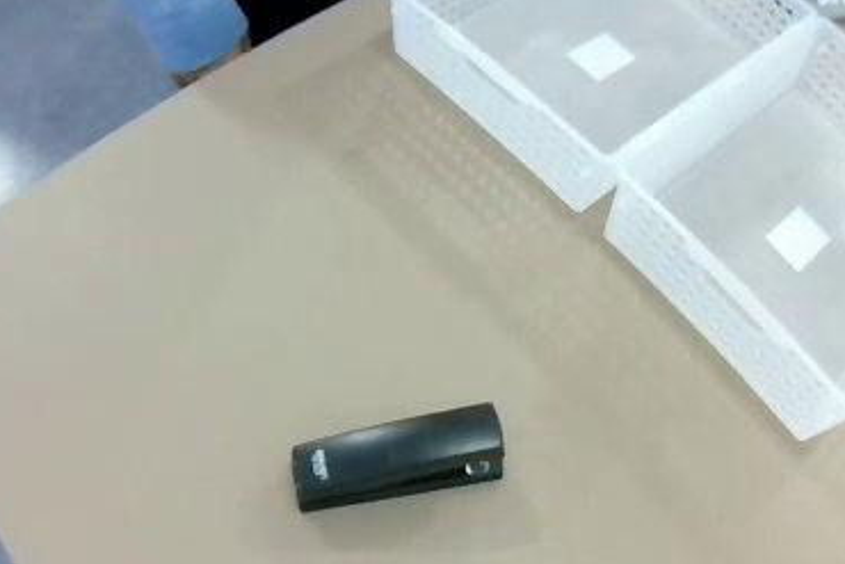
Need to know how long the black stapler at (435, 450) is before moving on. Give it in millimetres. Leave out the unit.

112

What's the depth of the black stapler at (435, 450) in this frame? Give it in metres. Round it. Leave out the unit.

0.43

